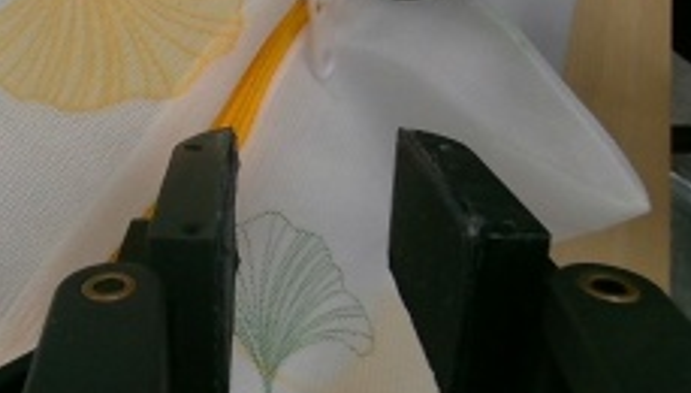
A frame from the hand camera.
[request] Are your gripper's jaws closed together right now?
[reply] No, they're apart.
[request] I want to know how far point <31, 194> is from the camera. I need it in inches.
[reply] roughly 6 inches
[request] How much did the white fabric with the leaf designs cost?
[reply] I can't tell its price from a photo.
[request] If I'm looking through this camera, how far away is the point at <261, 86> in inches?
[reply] roughly 7 inches
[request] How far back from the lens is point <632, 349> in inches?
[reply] roughly 3 inches
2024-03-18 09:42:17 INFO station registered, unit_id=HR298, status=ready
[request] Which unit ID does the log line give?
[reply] The log line gives the unit ID as HR298.
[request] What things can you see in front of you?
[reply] White fabric with leaf designs, an orange strip, a wooden surface and black gripper jaws.
